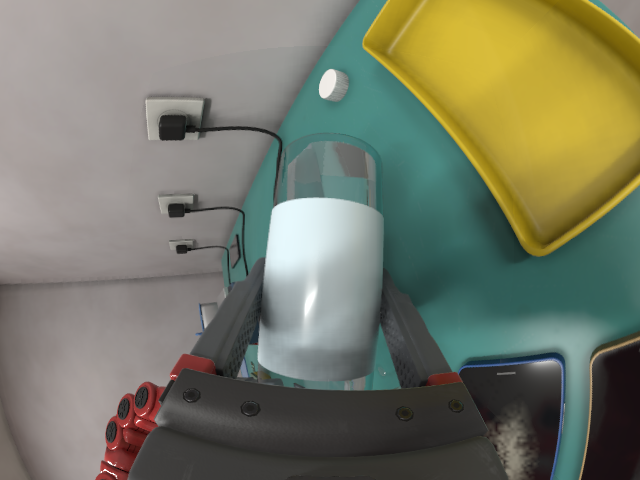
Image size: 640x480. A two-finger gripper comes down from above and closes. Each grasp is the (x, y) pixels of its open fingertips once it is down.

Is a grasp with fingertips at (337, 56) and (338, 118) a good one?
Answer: Yes

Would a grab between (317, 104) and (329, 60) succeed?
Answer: No

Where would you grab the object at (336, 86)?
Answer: [[329, 110], [344, 62]]

